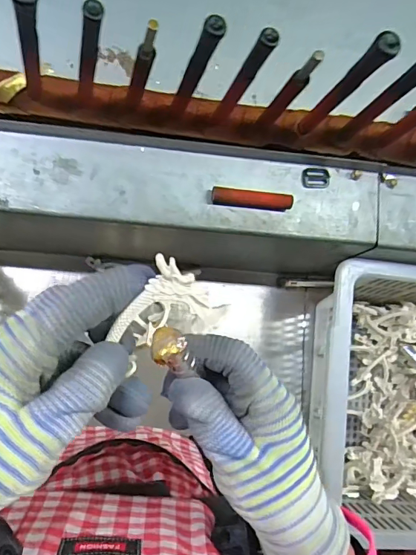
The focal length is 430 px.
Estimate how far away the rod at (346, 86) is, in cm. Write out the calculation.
Opposite edges: (397, 35), (299, 134)
Physical size ≈ 13.3 cm
Apparent size = √((397 − 299)² + (134 − 35)²) = 139 px
Depth = focal length × physical size / apparent size = 430 × 13.3 / 139 = 41.1 cm
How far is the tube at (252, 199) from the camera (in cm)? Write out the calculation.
Opposite edges: (210, 195), (293, 204)
Physical size ≈ 9.5 cm
Apparent size = √((293 − 210)² + (204 − 195)²) = 83 px
Depth = focal length × physical size / apparent size = 430 × 9.5 / 83 = 49.2 cm
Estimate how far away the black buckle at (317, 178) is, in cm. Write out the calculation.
Opposite edges: (301, 177), (330, 177)
Physical size ≈ 3.5 cm
Apparent size = 330 − 301 = 29 px
Depth = focal length × physical size / apparent size = 430 × 3.5 / 29 = 51.9 cm
